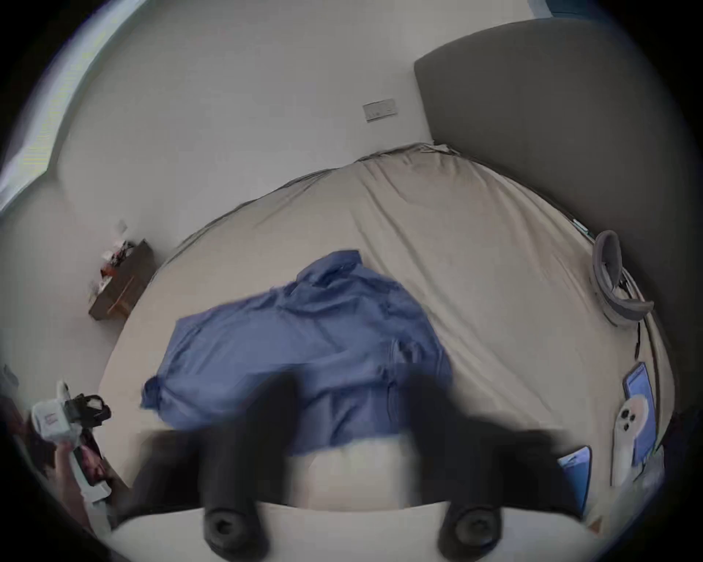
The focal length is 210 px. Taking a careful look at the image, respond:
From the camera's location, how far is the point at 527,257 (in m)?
0.301

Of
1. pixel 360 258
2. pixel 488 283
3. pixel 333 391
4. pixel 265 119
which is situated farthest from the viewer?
pixel 265 119

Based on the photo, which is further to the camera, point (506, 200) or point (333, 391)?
point (506, 200)

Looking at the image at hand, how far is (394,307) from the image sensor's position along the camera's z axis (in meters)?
0.313

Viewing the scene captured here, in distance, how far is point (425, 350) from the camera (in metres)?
0.255

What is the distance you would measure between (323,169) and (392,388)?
1185mm

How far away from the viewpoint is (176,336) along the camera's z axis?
454 mm

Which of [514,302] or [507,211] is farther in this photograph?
[507,211]

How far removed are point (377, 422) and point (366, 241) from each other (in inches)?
14.59

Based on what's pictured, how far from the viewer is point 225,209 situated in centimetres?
117.2

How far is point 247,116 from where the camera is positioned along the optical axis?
803mm

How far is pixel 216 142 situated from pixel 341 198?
0.908 metres

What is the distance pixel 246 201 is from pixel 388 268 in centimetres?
117.3

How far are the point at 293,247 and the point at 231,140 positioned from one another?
93.4 centimetres

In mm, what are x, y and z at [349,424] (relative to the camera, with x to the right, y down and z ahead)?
(-2, 176, 218)

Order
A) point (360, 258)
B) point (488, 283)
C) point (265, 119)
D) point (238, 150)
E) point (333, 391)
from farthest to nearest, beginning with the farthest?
point (238, 150), point (265, 119), point (360, 258), point (488, 283), point (333, 391)

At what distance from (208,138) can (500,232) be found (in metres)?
1.436

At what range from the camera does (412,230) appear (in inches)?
17.89

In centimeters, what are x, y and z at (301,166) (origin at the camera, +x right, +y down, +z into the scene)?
(-28.5, -66.7, 106.7)

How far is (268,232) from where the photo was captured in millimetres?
704

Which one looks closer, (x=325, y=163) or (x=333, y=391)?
(x=333, y=391)

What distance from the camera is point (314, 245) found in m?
0.533

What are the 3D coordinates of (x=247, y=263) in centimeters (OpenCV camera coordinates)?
(-31.8, -5.4, 58.9)
